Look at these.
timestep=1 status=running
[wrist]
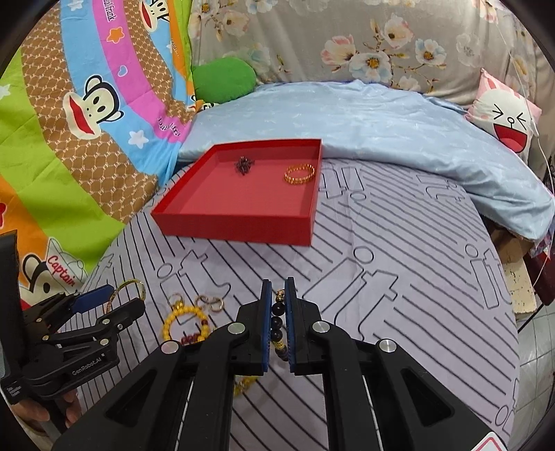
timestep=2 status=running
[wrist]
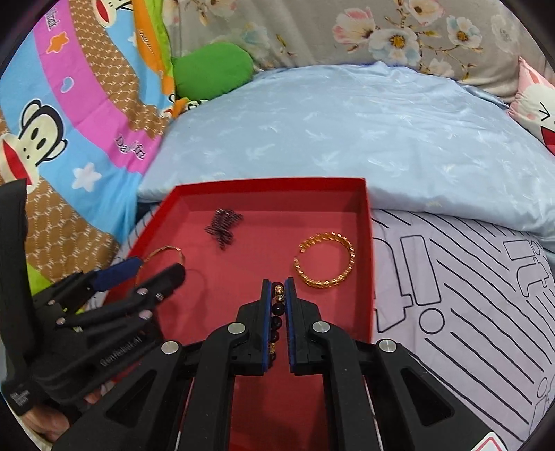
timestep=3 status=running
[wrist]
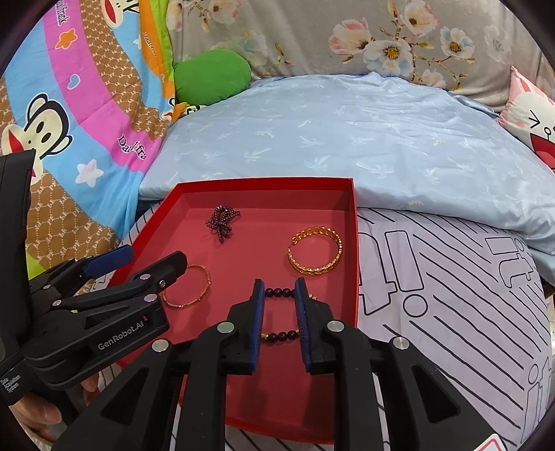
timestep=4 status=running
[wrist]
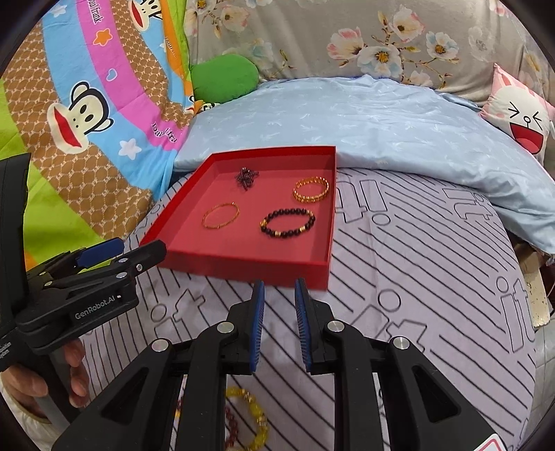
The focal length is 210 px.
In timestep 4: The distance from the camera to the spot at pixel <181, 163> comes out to 17.5 inches.
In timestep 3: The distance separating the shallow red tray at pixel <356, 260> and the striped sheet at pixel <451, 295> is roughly 4.7 inches.
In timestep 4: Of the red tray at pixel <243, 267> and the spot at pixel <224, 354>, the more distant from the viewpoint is the red tray at pixel <243, 267>.
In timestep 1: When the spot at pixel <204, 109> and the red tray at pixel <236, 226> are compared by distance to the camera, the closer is the red tray at pixel <236, 226>.
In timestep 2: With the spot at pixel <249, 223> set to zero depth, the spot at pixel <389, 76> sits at 11.2 inches.
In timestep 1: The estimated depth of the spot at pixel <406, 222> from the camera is 10.7 inches.
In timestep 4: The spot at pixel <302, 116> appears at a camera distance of 19.8 inches.
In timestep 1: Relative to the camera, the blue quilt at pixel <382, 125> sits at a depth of 18.6 inches.
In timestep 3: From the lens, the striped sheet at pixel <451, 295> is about 6.1 inches away.
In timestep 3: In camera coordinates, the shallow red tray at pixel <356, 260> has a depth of 6.2 inches.
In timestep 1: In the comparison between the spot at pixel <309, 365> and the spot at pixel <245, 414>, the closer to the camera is the spot at pixel <309, 365>.
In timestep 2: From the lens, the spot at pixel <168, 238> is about 10.2 inches away.
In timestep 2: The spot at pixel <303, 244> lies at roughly 8.4 inches from the camera.
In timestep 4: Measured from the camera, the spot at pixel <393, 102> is 21.9 inches away.
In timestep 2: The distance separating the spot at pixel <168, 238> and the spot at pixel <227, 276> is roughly 4.3 inches.
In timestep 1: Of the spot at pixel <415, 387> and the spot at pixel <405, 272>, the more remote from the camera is the spot at pixel <405, 272>.
